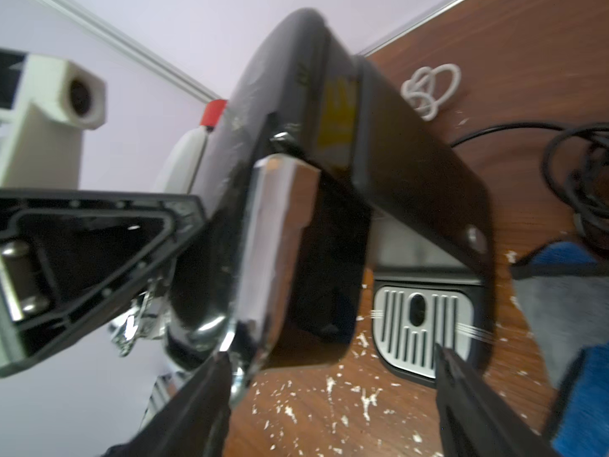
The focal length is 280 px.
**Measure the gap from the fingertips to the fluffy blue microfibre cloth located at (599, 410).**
Estimated at 18.6 cm.

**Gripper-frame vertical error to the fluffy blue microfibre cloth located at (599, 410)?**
Shift 8.5 cm down.

